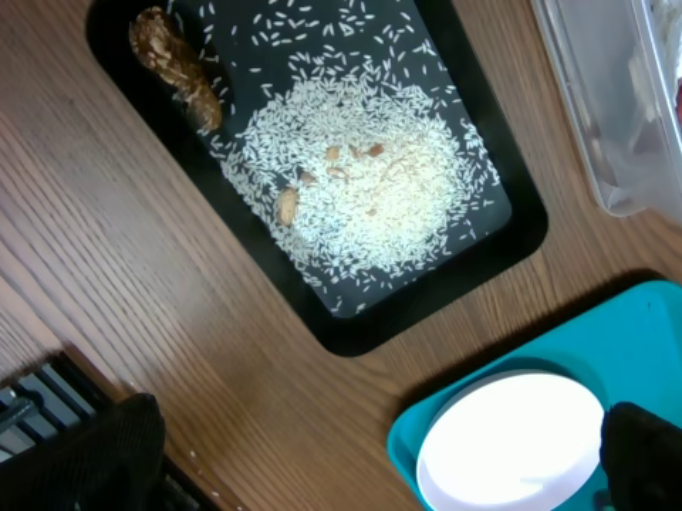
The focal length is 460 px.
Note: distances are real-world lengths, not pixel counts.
Euclidean distance the spot at (593, 267) to the spot at (486, 210):
11.7 cm
Euclidean distance the spot at (3, 352) to the spot at (301, 115):
27.8 cm
Euclidean distance the spot at (193, 145) to the spot at (236, 24):
7.9 cm
